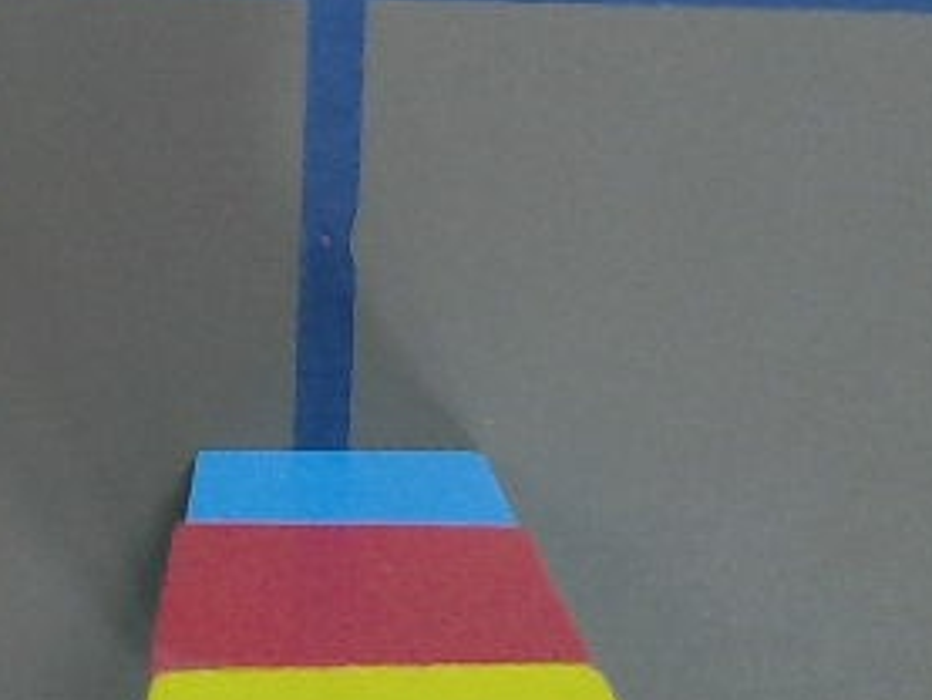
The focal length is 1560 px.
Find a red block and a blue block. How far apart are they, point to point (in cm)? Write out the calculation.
Red block: pixel (260, 597), depth: about 19.9 cm
Blue block: pixel (351, 482), depth: about 25.0 cm
Offset in the image plane: about 1.4 cm
Depth offset = 25.0 - 19.9 = 5.1 cm
Total distance = sqrt(offset in the image plane^2 + depth offset^2) = sqrt(1.4^2 + 5.1^2) = 5.3 cm
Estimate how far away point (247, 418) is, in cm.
27.2
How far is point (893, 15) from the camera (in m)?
0.27
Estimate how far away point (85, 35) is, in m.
0.27
